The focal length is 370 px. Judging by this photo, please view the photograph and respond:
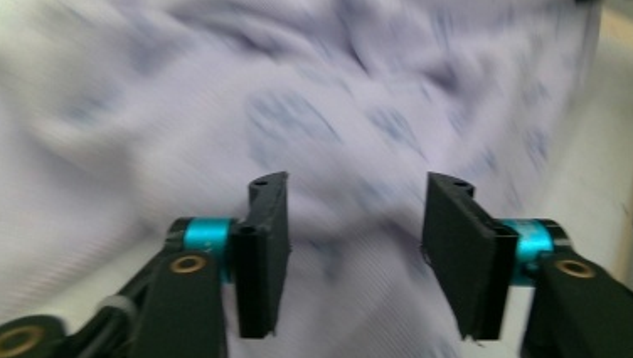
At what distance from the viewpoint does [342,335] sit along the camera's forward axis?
13.7 centimetres

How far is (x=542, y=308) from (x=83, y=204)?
16.7 cm

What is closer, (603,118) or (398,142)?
(398,142)

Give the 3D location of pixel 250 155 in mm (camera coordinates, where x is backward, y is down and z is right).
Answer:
(-148, -9, -27)

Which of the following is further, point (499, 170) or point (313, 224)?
point (499, 170)

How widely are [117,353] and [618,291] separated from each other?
0.08 m

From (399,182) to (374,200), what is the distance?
0.01 m

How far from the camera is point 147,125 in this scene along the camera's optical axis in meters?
0.15

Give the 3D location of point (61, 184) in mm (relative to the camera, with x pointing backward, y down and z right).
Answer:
(-158, 2, -110)

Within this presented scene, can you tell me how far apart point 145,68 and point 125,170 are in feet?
0.18

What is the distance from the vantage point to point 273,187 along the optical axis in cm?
9.2

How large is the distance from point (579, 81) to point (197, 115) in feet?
0.85

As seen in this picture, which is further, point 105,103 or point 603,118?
point 603,118

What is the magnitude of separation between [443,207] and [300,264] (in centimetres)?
6.9

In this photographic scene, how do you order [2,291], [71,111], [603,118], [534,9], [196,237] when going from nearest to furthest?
[196,237]
[2,291]
[71,111]
[603,118]
[534,9]

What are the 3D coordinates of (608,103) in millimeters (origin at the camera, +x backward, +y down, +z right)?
(-253, -53, 205)

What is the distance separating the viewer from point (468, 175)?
182 mm

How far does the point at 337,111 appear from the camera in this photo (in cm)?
17.1

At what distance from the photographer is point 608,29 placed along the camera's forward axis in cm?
31.2

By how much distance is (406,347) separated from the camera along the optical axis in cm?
13.9

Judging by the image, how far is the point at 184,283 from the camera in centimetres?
6.2

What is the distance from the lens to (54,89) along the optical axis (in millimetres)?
171

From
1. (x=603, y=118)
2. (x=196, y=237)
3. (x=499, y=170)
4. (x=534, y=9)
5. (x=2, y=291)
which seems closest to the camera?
(x=196, y=237)
